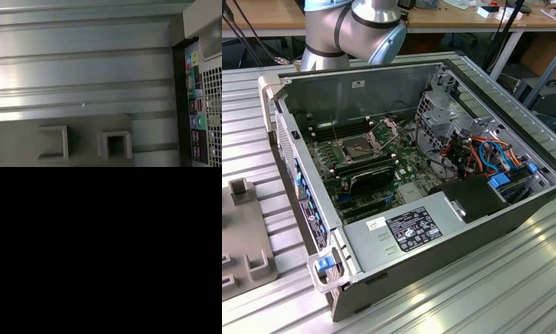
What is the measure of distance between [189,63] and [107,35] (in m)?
0.10

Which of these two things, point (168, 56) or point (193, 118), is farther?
point (168, 56)

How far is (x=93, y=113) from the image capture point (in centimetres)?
37.3

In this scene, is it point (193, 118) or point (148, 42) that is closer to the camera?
point (193, 118)

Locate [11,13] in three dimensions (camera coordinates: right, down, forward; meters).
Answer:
(-0.122, -0.085, 0.370)

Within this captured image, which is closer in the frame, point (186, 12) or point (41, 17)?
point (186, 12)

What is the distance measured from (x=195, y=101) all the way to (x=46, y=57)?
0.18 m

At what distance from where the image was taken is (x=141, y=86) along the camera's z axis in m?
0.39

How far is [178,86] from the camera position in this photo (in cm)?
37.3

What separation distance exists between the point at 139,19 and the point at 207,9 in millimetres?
114

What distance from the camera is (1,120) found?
0.35 metres

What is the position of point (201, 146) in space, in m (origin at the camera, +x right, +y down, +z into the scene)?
(0.098, 0.069, 0.345)

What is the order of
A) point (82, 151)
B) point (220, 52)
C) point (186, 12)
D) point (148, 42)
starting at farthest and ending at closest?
point (148, 42)
point (82, 151)
point (186, 12)
point (220, 52)

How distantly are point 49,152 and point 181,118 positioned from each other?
0.16m

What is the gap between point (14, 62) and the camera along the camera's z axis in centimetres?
36.4

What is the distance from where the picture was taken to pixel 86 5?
1.262 ft

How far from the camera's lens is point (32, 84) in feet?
1.20

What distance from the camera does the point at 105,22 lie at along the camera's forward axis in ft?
1.27

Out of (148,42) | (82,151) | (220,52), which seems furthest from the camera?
(148,42)

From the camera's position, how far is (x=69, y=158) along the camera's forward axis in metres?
0.36

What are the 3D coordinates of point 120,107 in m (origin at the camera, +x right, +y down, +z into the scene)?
(0.011, 0.029, 0.379)

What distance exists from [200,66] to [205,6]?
70 millimetres

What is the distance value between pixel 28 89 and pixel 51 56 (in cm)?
4.8
